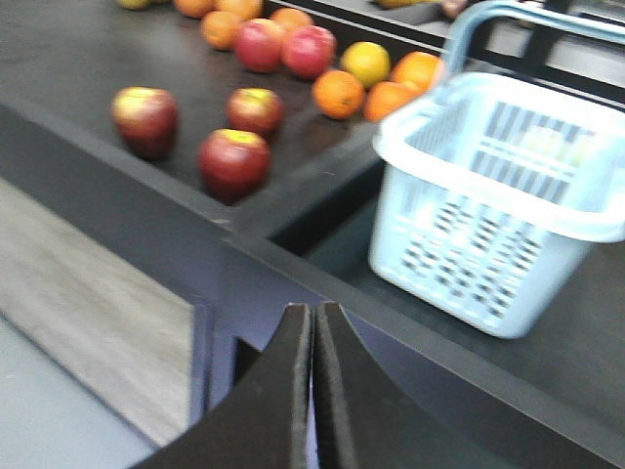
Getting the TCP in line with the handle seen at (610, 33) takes 24.2 centimeters right and 7.1 centimeters up.
